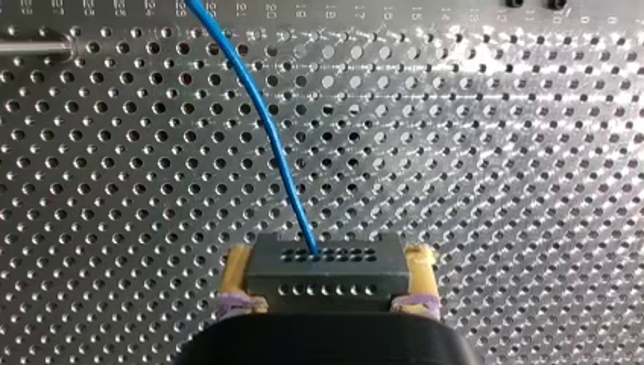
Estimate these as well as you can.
How far away does the perforated bench seen at column 492, row 152 sit from the point where this was shot in cm? Leave out the unit. Answer: 33.9
Camera distance of pixel column 117, row 292 in cm? Leave out the unit. Answer: 35.6
Between pixel column 368, row 168 and the perforated bench seen at column 492, row 152, how far is it in cm? Leave out the unit. Answer: 9.3
Distance of pixel column 271, row 181 relative to pixel column 465, row 82 in cm? Leave out the unit. Answer: 15.7
Length of the straight line joining pixel column 91, row 307 and pixel column 117, row 292 in cm? Leave out the unit. Answer: 2.4
Tell me the distance between the camera and pixel column 271, row 181. (Unit: cm) Leave out the unit. Answer: 34.2
What's the distance between pixel column 105, row 324 and pixel column 625, row 111 in cm? Leave out the unit. Answer: 42.9
